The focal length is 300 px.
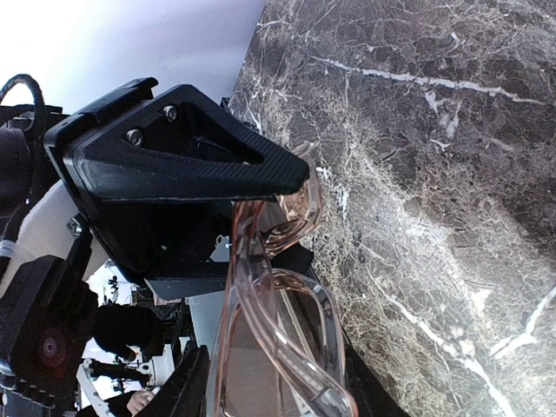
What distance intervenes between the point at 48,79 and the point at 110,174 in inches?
25.48

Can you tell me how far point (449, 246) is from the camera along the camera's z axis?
0.175 metres

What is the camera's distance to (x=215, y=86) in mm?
633

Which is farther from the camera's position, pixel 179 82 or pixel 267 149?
pixel 179 82

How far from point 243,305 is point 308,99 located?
0.299 m

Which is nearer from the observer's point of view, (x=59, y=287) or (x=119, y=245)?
(x=59, y=287)

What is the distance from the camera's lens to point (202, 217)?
0.154m

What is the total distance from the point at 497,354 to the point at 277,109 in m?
0.386

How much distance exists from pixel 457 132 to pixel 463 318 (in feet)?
0.410

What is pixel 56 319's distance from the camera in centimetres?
8.5

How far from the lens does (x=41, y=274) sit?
8.2 cm

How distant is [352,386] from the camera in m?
0.066

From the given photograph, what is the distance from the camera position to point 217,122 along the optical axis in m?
0.119

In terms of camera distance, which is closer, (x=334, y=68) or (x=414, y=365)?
(x=414, y=365)

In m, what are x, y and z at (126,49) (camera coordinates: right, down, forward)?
(-0.299, -0.334, 0.511)

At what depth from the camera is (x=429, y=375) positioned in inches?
6.72

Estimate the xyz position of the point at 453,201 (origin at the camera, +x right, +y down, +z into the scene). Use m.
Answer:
(0.124, -0.005, 0.175)
